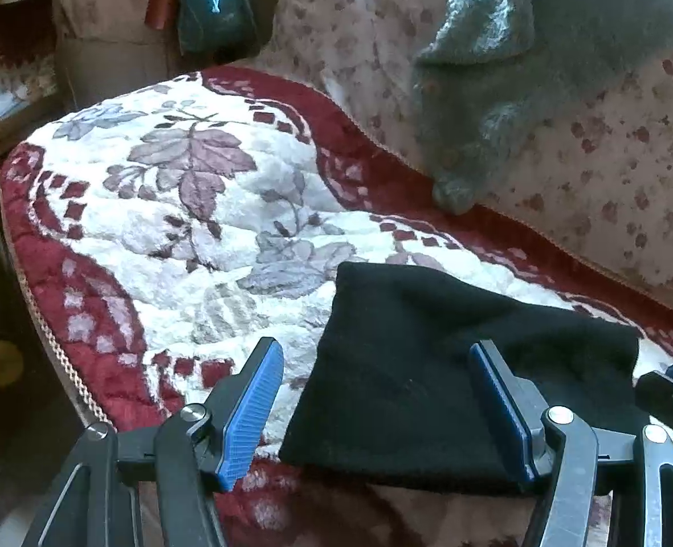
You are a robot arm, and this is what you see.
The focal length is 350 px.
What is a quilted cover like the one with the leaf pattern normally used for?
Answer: It is normally used to cover a seat or bed and make it softer or warmer.
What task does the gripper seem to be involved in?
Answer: It seems to be handling or folding a piece of fabric.
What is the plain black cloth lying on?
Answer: a red-and-white patterned cover
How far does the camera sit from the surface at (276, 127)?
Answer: 17.2in.
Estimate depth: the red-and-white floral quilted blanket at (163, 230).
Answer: 12.5in.
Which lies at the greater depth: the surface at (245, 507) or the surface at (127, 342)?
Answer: The surface at (127, 342).
